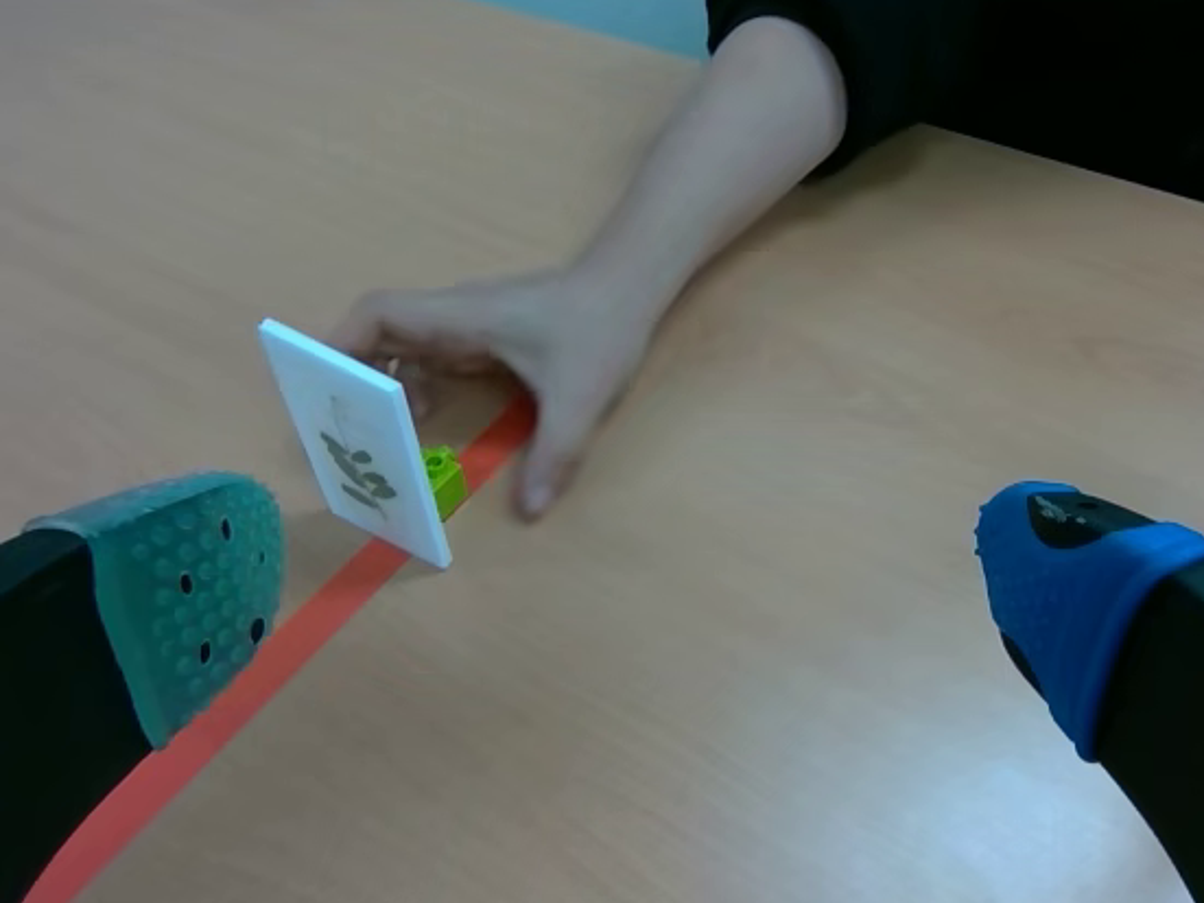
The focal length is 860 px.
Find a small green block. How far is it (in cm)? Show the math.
Position in the image: (453, 484)
Edges: (437, 447), (455, 510)
Size in pixels = √((455 - 437)² + (510 - 447)²) = 66 px
Physical size ≈ 2.9 cm
Depth = focal length · physical size / size in pixels = 860 · 2.9 / 66 = 37.8 cm
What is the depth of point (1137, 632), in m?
0.087
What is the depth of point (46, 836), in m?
0.084
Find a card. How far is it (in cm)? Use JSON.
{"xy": [352, 418], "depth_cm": 30.6}
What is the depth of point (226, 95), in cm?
60.9
